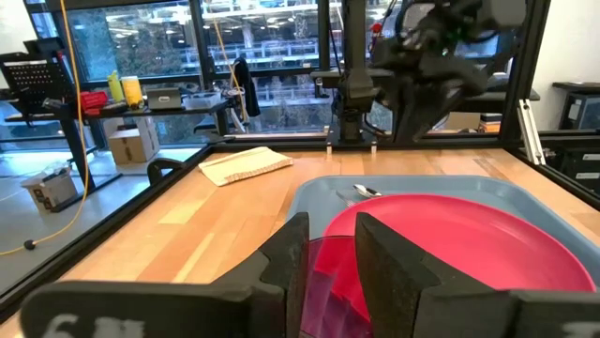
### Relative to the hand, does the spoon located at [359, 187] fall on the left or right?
right

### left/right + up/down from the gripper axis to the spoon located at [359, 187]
90 mm to the right / 156 mm down

